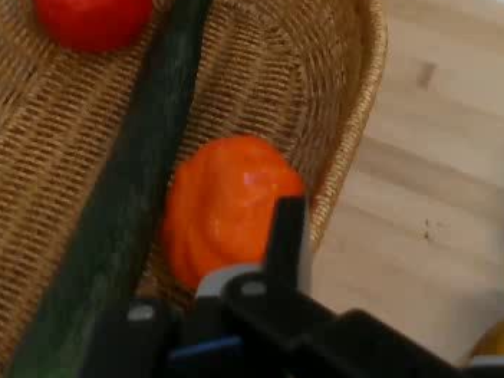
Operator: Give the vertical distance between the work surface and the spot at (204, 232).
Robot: 6.7 cm
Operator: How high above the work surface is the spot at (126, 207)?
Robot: 6.5 cm
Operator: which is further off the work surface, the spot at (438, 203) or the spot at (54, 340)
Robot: the spot at (54, 340)
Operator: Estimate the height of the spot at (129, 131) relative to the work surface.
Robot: 5.1 cm
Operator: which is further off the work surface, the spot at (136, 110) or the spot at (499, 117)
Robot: the spot at (136, 110)
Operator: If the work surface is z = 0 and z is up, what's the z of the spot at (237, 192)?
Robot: 7.5 cm
